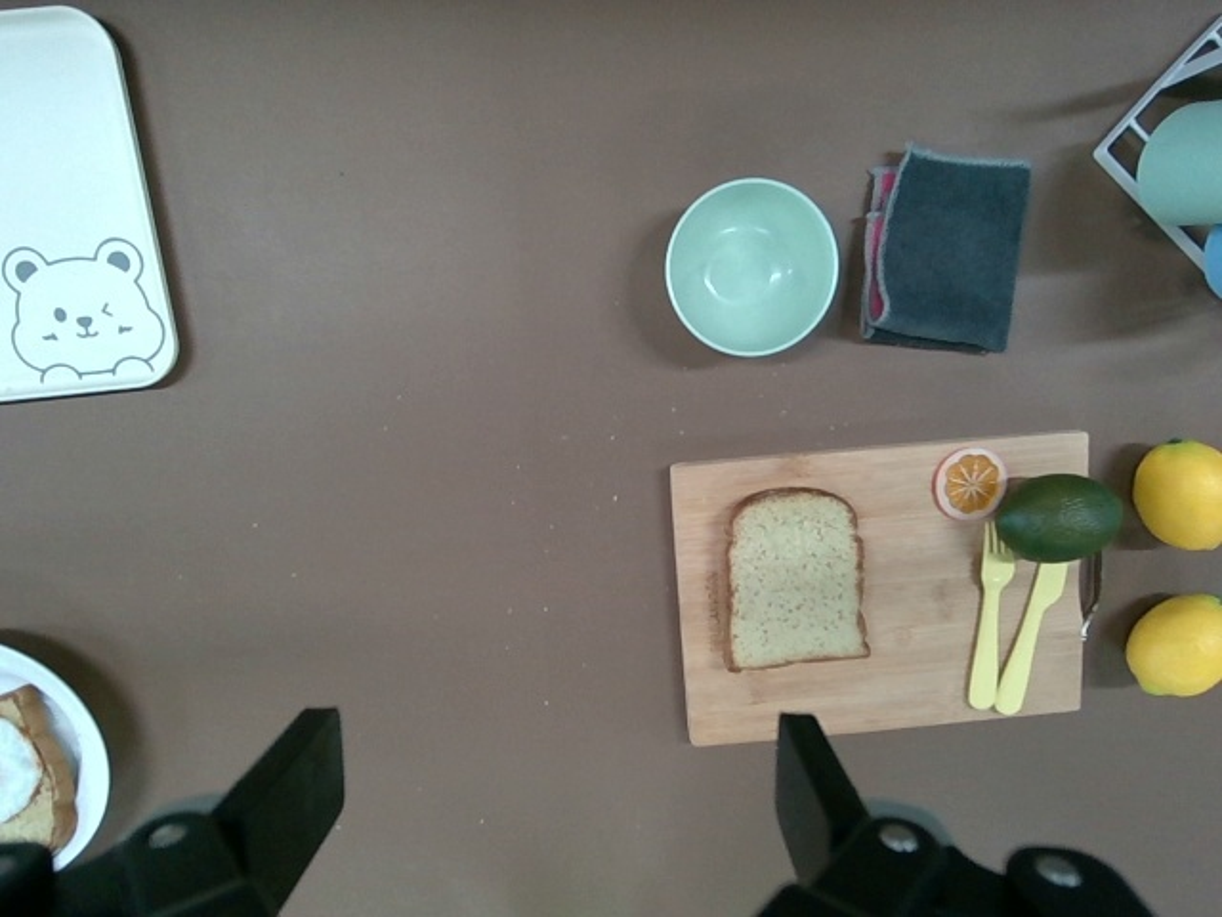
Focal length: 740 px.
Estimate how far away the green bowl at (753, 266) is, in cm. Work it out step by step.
Actual size ≈ 12.2 cm
Edge pixels: (752, 178), (752, 356)
Size in pixels = 356 - 178 = 178 px
Depth = focal length × actual size / size in pixels = 740 × 12.2 / 178 = 50.7 cm
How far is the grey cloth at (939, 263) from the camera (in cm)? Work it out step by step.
Actual size ≈ 14.0 cm
Edge pixels: (929, 347), (954, 155)
Size in pixels = √((954 - 929)² + (347 - 155)²) = 194 px
Depth = focal length × actual size / size in pixels = 740 × 14.0 / 194 = 53.4 cm
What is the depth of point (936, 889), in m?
0.096
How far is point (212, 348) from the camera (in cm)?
56.9
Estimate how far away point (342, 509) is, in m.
0.591
